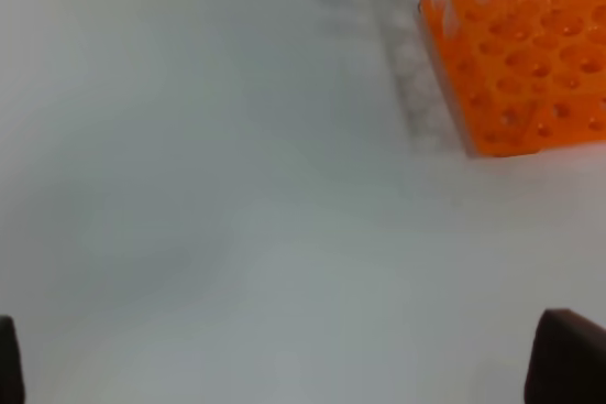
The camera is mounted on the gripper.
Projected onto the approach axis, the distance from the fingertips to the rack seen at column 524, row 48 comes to 31 cm.
